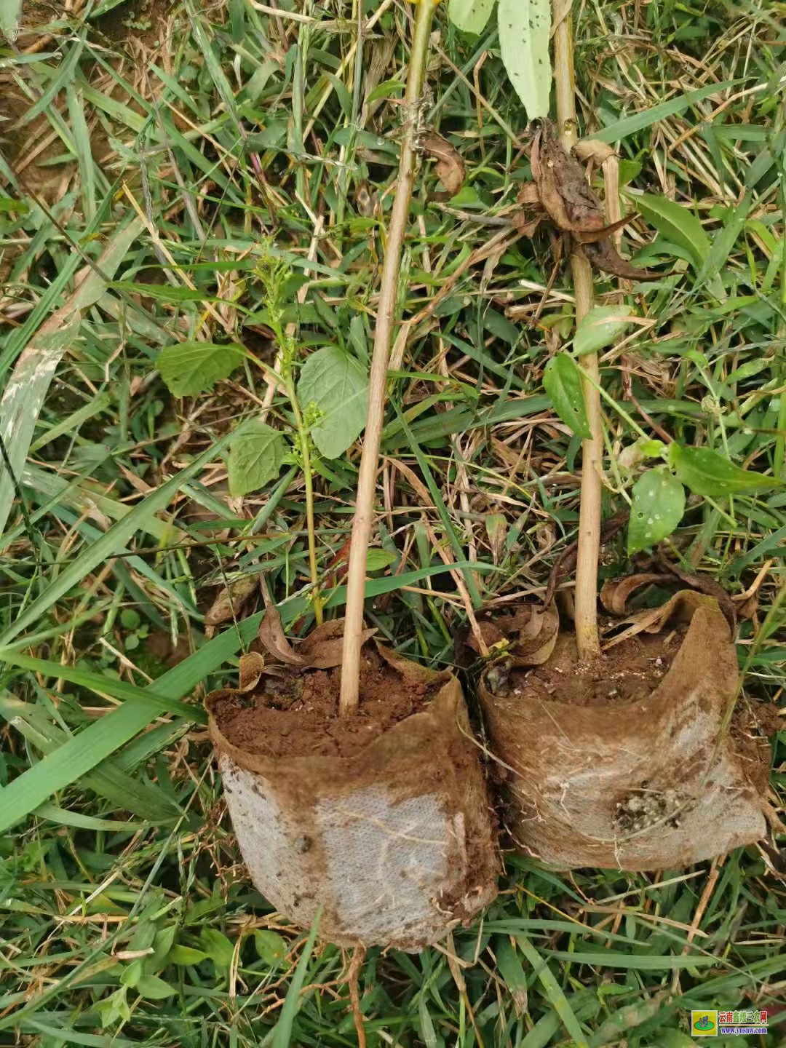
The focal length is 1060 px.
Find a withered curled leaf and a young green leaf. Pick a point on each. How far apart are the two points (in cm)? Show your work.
Withered curled leaf: at (576, 204), depth: about 43.2 cm
Young green leaf: at (335, 398), depth: about 46.6 cm
Gap across the image: about 12.5 cm
Depth gap = 46.6 - 43.2 = 3.4 cm
Total distance = sqrt(gap across the image^2 + depth gap^2) = sqrt(12.5^2 + 3.4^2) = 13.0 cm
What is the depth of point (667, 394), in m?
0.490
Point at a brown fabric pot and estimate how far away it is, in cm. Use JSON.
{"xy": [368, 822], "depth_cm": 40.7}
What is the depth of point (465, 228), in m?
0.486
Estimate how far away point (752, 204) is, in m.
0.484
